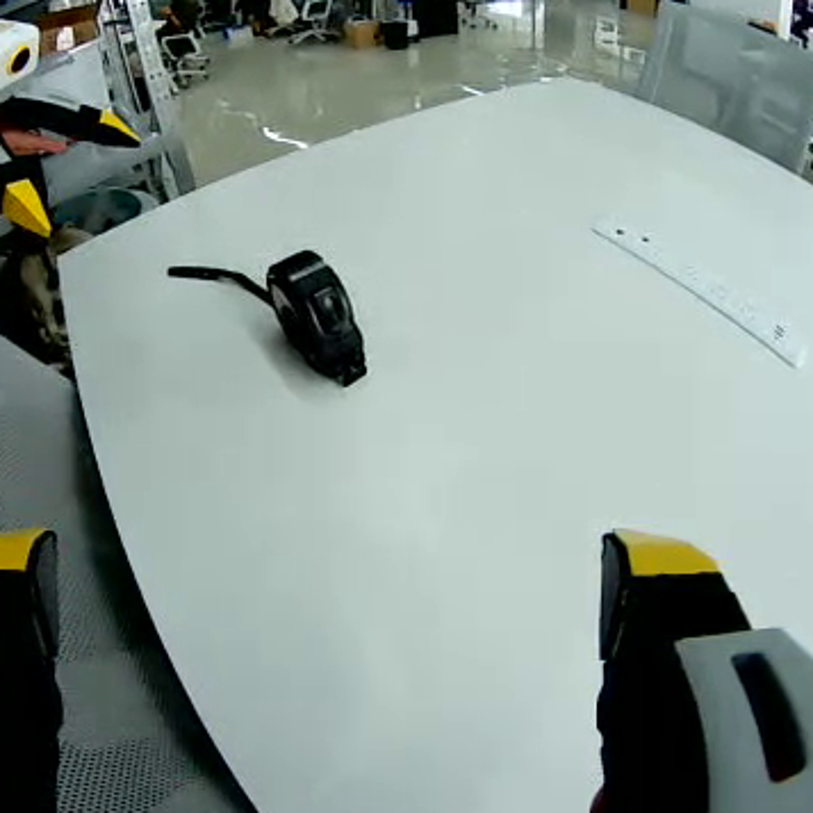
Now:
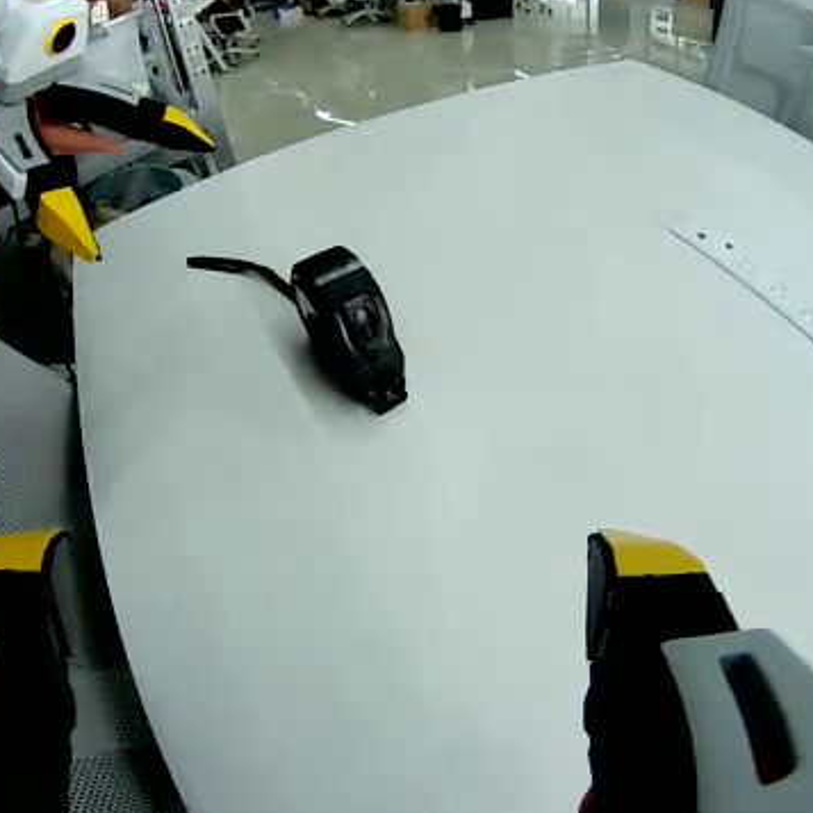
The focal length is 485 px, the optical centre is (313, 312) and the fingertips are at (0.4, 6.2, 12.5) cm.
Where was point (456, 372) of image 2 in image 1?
[416, 360]
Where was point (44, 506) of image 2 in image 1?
[57, 489]
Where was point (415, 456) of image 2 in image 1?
[377, 419]
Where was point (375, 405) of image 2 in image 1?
[341, 378]
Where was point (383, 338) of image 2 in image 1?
[346, 322]
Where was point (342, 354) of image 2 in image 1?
[313, 336]
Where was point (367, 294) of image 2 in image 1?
[331, 287]
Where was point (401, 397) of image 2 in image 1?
[362, 371]
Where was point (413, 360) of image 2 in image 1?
[371, 344]
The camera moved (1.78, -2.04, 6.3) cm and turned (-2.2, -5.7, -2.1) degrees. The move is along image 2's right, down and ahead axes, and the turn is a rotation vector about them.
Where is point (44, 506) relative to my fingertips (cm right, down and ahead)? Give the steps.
Match in image 1: (57, 489)
Lens distortion: too large to triangulate
Depth ≈ 28.8 cm
Right of the camera ≈ -19.3 cm
Down from the camera ≈ 13.9 cm
Offset = (right, down, depth) − fingertips = (-19.3, 13.9, 28.8) − (0.4, 6.2, 12.5) = (-19.7, 7.7, 16.3) cm
If I closed now, would that point be between the fingertips? no
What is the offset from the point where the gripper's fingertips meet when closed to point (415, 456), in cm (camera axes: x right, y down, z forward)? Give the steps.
Match in image 1: (377, 419)
Lens distortion: too large to triangulate
Depth ≈ 28.4 cm
Right of the camera ≈ 6.3 cm
Down from the camera ≈ 8.9 cm
Offset = (right, down, depth) − fingertips = (6.3, 8.9, 28.4) − (0.4, 6.2, 12.5) = (5.9, 2.7, 15.9) cm
If I closed now, would that point be between the fingertips? no
